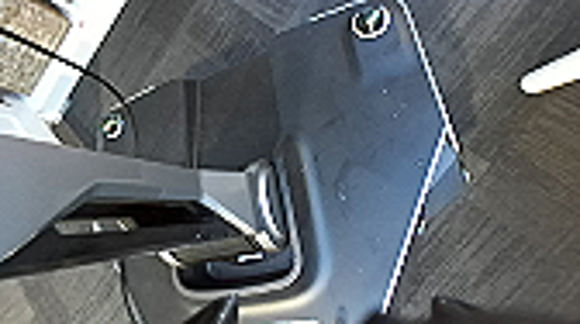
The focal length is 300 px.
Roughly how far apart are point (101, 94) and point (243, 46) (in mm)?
474

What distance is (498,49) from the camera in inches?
24.29

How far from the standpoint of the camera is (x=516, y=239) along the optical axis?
0.572m

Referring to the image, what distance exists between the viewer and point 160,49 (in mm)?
850

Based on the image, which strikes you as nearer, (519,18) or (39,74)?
(519,18)

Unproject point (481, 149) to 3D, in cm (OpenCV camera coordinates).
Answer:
(40.3, -3.0, 60.7)

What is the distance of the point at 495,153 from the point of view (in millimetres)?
598

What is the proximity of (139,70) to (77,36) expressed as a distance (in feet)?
0.610

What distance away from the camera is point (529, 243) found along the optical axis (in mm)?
565

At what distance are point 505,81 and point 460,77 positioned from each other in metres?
0.081

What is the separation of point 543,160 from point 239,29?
2.367 ft

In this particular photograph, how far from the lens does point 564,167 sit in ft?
1.846

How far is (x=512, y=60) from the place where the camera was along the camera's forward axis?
0.607 meters

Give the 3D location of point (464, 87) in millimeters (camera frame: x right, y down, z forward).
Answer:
(384, -162, 632)

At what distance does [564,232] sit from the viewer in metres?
0.552

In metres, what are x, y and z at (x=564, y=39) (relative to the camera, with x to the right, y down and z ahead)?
(0.558, -0.248, 0.591)

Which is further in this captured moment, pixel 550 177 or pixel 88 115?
pixel 88 115

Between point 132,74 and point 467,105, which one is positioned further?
point 132,74

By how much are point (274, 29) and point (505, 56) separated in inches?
19.84

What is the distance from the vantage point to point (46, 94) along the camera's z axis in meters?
0.838

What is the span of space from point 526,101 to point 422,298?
44.2 cm
